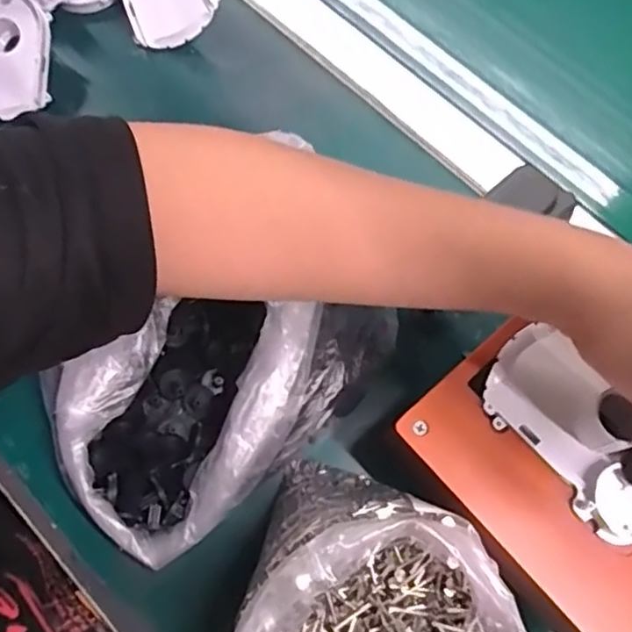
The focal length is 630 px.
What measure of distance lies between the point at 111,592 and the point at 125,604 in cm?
1.1

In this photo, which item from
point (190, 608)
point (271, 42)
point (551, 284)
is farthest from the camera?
point (271, 42)

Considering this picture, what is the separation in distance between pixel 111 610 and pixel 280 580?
138mm

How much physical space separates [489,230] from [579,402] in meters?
0.121

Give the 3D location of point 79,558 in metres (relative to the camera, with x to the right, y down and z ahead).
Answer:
(-0.135, 0.138, 0.347)

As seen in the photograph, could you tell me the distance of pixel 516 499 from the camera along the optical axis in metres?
0.303

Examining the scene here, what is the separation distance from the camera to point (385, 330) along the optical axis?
1.209 ft

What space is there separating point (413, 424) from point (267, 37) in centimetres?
31.3

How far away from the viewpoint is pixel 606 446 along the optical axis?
30.3 cm

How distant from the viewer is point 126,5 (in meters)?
0.453

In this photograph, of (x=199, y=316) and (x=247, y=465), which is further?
(x=199, y=316)

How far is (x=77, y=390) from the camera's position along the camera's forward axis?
0.333 meters

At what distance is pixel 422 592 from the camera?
0.901ft

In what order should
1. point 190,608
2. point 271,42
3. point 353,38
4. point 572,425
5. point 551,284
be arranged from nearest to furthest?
point 551,284
point 572,425
point 190,608
point 271,42
point 353,38

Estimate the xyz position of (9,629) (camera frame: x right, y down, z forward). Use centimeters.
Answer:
(-10.9, 11.1, 21.5)

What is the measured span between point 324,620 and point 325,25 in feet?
2.227

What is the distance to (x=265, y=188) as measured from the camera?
241 millimetres

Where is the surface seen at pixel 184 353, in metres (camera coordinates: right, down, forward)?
(-0.079, 0.022, 0.369)

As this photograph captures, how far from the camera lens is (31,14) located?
0.418m

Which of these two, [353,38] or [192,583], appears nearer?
[192,583]

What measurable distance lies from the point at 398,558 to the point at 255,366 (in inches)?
4.60

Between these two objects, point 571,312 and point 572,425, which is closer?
point 571,312

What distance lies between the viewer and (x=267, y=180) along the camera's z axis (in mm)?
240
